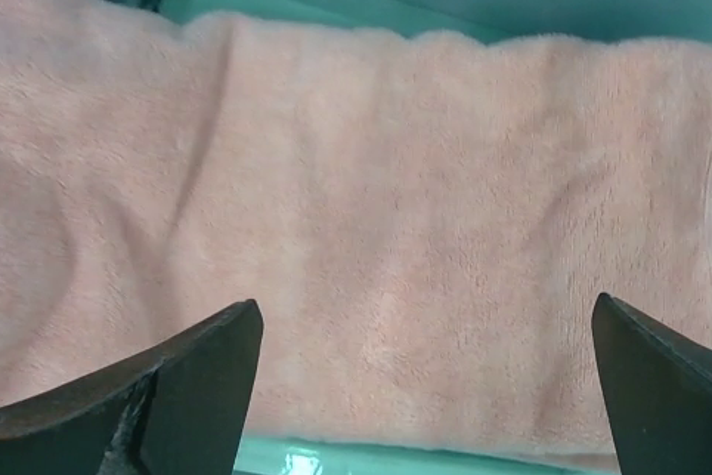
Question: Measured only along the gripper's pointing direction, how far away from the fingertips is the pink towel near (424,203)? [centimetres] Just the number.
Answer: 9.5

